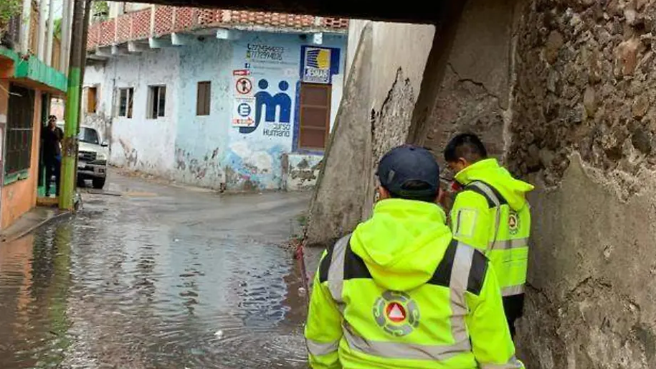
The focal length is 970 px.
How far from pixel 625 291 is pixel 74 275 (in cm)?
824

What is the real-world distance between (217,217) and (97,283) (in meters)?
8.73

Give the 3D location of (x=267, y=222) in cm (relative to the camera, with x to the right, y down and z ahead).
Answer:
(-121, 75, 1902)

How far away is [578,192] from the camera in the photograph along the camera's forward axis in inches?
196

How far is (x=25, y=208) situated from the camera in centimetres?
1815

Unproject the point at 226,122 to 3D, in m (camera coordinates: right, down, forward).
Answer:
(-2.82, -1.72, 26.67)

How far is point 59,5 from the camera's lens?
75.5ft

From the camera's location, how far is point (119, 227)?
55.4 feet

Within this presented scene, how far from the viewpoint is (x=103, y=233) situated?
1585 centimetres

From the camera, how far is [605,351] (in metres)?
4.59

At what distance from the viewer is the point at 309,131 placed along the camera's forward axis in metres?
26.8

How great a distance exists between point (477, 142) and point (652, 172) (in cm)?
125

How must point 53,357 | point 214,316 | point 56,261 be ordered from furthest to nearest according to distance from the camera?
point 56,261 → point 214,316 → point 53,357

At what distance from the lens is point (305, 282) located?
1199 cm

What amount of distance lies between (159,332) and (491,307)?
5.89m

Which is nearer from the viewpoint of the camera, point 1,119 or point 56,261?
point 56,261

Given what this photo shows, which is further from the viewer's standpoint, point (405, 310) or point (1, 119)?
point (1, 119)

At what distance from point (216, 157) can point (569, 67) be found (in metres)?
22.3

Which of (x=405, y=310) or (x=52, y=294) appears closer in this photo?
(x=405, y=310)

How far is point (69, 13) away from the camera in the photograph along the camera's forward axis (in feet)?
66.6

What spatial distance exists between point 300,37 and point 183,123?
516cm

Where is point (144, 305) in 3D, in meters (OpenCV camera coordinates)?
(-1.85, 1.22, 9.69)

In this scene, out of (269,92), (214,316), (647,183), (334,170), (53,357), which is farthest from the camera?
(269,92)
